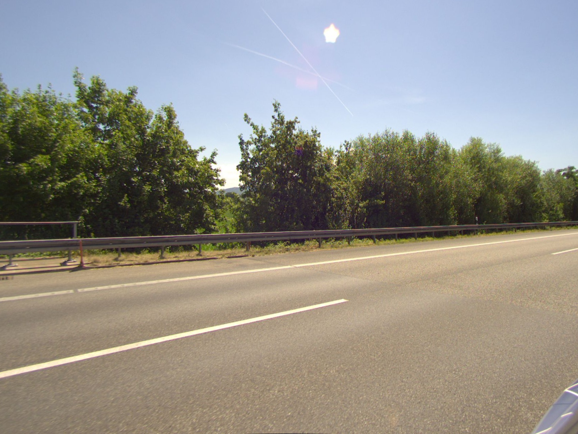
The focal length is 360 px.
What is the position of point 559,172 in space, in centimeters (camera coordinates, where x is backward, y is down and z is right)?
(-5199, -625, 3923)

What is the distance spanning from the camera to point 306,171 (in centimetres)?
2144

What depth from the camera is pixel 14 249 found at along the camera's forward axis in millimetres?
9186

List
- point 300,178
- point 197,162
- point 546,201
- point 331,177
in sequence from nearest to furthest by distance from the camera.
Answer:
point 197,162 < point 331,177 < point 300,178 < point 546,201

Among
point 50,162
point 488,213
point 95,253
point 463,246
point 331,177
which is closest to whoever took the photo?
point 95,253

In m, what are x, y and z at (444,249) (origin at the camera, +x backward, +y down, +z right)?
(-15.32, 1.32, 6.64)

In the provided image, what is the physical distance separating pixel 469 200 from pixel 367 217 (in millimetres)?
12825

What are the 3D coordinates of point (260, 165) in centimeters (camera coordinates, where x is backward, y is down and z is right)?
(-2094, -292, -168)

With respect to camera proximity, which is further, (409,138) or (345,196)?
(409,138)

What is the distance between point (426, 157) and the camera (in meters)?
25.6

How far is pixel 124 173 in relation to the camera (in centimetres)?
1486

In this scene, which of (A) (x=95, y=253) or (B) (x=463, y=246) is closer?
(A) (x=95, y=253)

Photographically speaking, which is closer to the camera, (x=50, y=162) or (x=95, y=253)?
(x=95, y=253)

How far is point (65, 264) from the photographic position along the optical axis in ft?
32.3

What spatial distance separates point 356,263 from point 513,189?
33.3m

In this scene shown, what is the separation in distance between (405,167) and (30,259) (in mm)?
21645

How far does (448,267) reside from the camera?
1000cm

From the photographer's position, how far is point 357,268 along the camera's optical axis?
995cm

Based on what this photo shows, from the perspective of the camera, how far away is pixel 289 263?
1085 cm

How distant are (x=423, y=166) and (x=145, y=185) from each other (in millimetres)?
19409

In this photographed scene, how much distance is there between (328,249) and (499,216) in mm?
27915

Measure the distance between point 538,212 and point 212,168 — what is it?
41.5 m

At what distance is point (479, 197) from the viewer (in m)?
32.9
